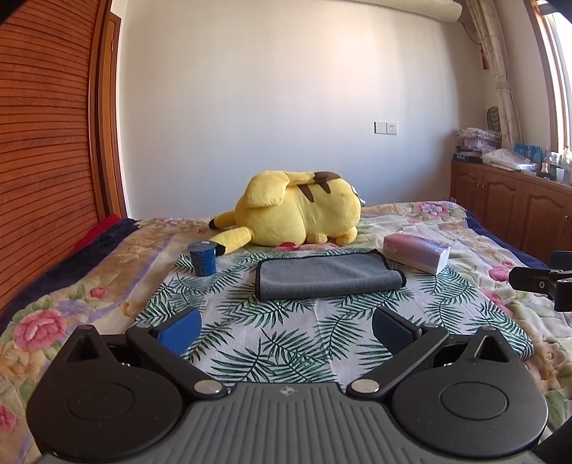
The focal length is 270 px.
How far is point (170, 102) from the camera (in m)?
1.446
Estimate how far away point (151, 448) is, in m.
0.036
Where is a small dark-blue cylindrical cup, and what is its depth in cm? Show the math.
Location: (203, 258)
Edge pixels: (190, 258), (216, 258)
Apparent size = 216 − 190 = 26 px
Real size ≈ 5.6 cm
Depth = focal length × real size ÷ apparent size = 270 × 5.6 ÷ 26 = 58.2 cm
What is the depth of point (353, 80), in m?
1.457
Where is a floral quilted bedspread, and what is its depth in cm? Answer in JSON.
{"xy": [72, 296], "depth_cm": 40.5}
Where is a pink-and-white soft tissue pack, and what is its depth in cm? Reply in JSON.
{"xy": [417, 252], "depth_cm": 54.0}
